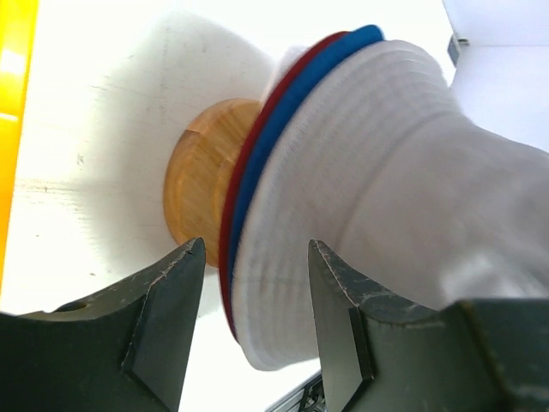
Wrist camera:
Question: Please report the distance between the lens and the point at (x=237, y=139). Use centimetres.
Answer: Approximately 27.5 centimetres.

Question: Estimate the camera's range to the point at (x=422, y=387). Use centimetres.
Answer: Approximately 4.5 centimetres.

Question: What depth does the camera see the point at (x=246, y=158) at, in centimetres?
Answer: Approximately 17.4 centimetres.

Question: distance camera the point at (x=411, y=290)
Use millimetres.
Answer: Approximately 149 millimetres.

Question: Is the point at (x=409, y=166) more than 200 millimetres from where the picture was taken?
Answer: Nope.

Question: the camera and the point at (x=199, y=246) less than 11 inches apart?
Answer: Yep.

